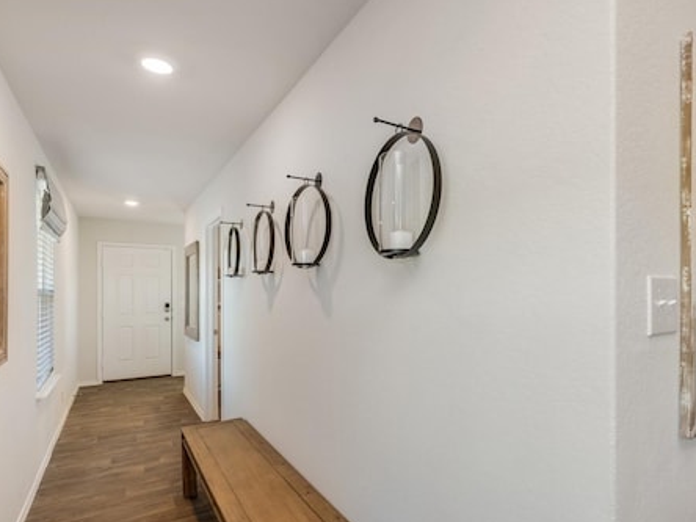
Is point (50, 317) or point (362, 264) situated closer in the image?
point (362, 264)

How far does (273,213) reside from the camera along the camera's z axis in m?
2.57

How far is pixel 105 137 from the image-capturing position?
10.4ft

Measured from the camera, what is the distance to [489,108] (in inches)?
41.8

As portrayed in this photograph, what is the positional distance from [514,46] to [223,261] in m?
3.25

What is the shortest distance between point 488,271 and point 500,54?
536 millimetres

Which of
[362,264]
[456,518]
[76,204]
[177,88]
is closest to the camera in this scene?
[456,518]

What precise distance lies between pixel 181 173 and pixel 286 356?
8.08 feet

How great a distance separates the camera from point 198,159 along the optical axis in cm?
363

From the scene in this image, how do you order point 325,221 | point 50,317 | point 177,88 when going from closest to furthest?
point 325,221 → point 177,88 → point 50,317

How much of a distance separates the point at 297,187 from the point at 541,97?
1496mm

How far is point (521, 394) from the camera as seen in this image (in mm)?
928

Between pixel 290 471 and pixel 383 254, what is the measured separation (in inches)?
54.5

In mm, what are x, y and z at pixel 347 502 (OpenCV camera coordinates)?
(2, 975, 1635)

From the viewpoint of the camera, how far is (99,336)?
6.20 m

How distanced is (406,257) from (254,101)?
1.68 m

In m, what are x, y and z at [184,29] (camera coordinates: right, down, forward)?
(-0.67, -0.96, 1.89)

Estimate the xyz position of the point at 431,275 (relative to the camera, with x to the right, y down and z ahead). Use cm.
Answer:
(25, 5, 123)

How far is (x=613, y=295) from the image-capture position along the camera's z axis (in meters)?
0.76

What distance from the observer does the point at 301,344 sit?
2.12 metres

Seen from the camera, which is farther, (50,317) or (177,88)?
(50,317)

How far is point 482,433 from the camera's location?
3.38ft

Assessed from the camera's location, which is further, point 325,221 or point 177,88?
point 177,88
